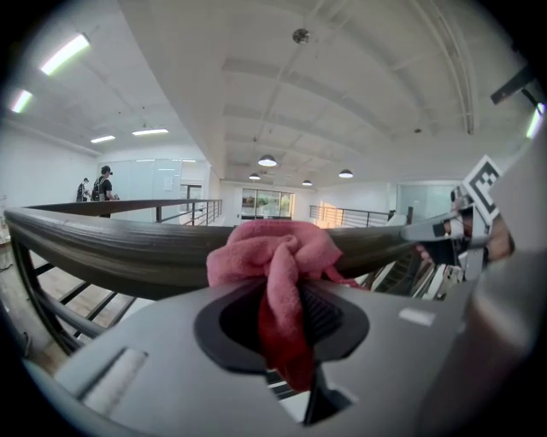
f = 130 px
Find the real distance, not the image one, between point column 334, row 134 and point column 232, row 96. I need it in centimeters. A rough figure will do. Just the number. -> 355
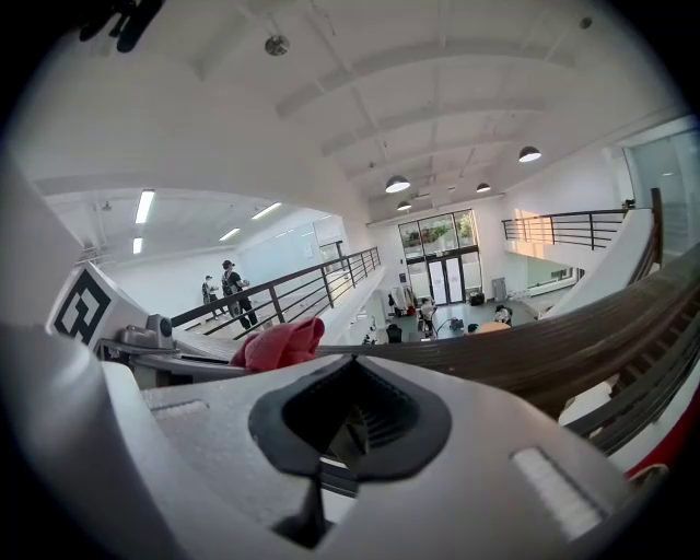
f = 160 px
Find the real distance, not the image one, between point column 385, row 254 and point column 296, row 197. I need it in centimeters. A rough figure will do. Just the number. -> 547
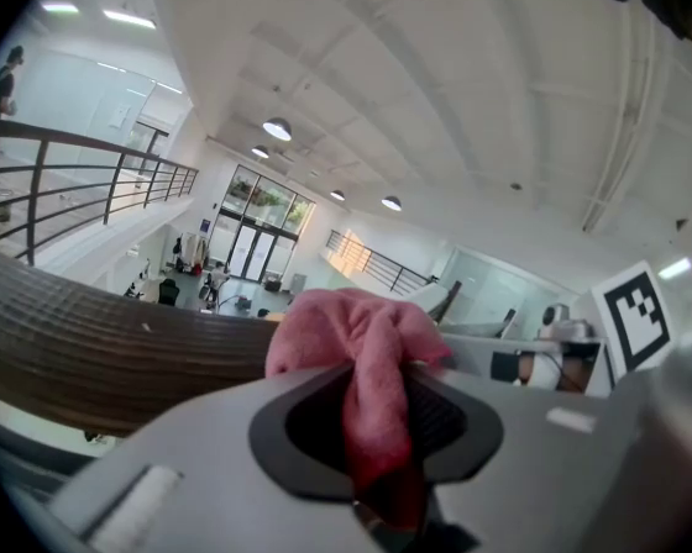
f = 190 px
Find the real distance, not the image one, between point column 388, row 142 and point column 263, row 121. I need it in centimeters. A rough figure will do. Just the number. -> 411
